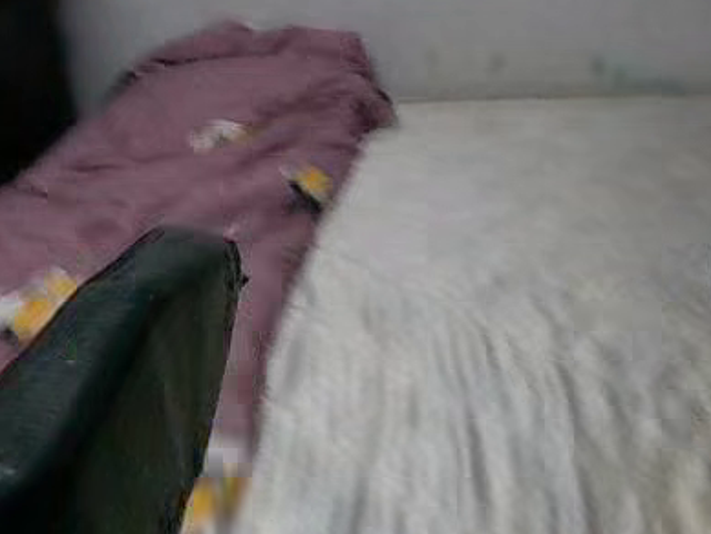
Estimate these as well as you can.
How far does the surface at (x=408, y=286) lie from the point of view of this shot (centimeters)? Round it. 73 centimetres
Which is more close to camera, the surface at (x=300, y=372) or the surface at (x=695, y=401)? The surface at (x=695, y=401)
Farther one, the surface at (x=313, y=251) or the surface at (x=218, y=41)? The surface at (x=218, y=41)
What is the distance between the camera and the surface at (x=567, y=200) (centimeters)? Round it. 88 centimetres
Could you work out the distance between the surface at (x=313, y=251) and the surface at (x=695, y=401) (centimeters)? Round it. 42 centimetres
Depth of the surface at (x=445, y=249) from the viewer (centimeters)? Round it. 79 centimetres
